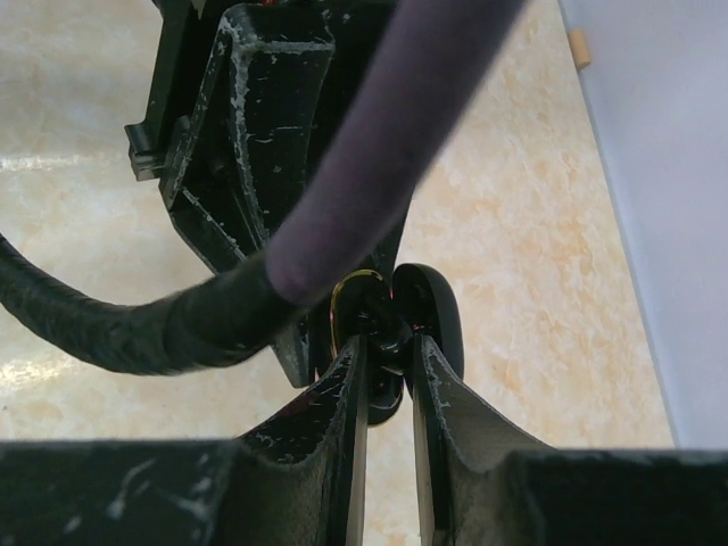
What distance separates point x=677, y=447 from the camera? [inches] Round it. Around 25in.
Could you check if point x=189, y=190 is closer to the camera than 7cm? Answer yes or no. No.
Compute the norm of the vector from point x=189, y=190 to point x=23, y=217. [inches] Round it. Best guess: 12in.
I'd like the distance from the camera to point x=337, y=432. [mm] I'd estimate 80mm.
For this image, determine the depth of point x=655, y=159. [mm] It's about 628mm away.
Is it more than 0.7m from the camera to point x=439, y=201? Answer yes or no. No.
